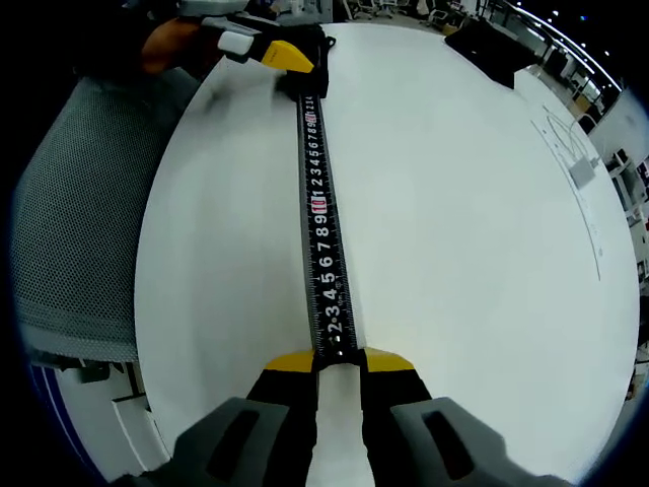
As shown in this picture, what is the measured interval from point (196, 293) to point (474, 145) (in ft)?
0.971

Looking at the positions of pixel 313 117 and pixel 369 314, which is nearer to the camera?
pixel 369 314

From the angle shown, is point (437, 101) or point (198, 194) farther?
point (437, 101)

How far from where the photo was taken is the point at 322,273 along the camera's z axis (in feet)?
0.408

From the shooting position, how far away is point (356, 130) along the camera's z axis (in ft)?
0.585

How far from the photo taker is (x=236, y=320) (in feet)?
0.433

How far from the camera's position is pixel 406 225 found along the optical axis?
14.9 cm

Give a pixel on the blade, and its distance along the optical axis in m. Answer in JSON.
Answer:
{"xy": [319, 233], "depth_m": 0.132}

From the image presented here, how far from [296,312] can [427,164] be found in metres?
0.159

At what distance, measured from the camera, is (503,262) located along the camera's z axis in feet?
0.452

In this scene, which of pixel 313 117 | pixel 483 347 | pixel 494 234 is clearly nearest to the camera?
pixel 483 347

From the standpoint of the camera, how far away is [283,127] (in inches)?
7.22

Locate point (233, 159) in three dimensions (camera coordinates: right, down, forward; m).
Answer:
(-0.093, -0.084, 0.174)

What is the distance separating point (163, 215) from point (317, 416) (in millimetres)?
217

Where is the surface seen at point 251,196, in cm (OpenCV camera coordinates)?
(-6.5, -4.2, 16.0)

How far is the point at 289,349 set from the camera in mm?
126

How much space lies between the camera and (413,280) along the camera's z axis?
13.7cm

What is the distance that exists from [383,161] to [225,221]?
0.138 m
